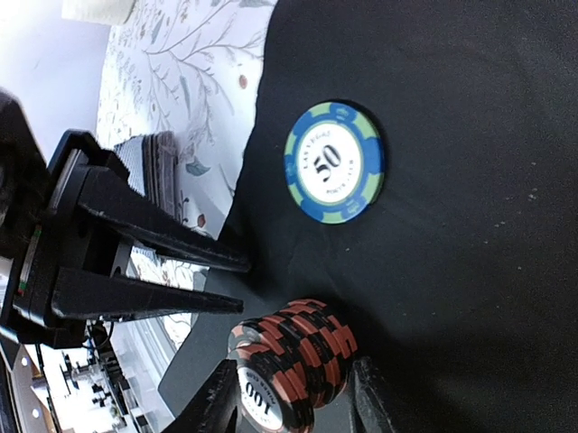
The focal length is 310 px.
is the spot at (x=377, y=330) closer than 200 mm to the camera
yes
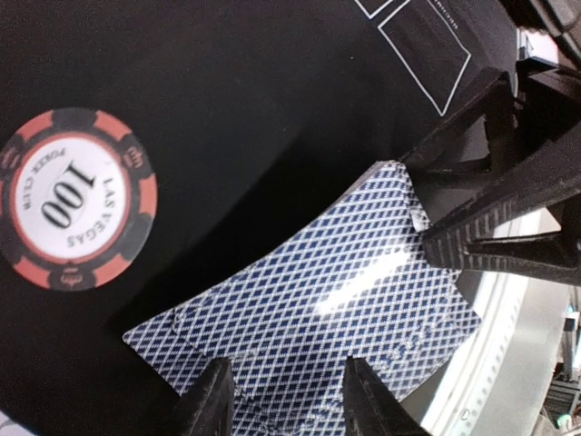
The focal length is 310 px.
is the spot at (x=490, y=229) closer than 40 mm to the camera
no
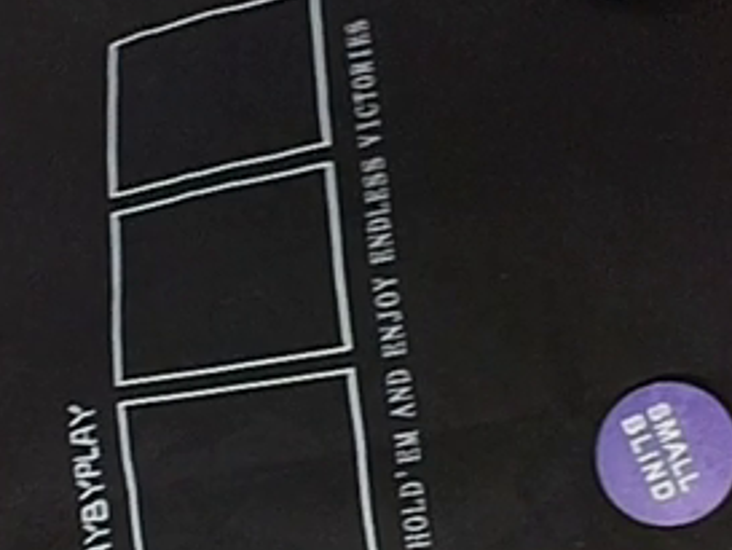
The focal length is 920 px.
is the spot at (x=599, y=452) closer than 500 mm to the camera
yes
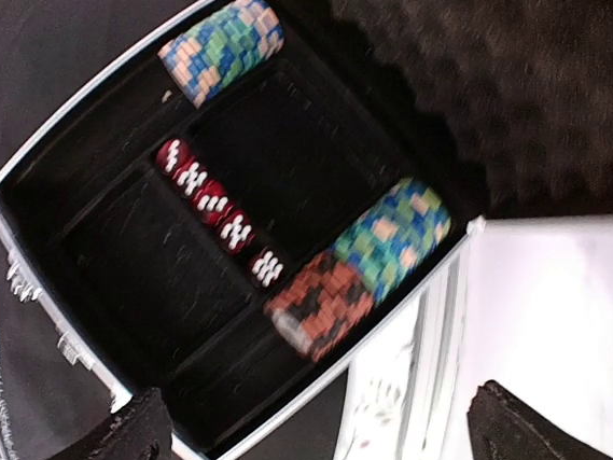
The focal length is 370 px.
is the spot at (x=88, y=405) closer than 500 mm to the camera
yes
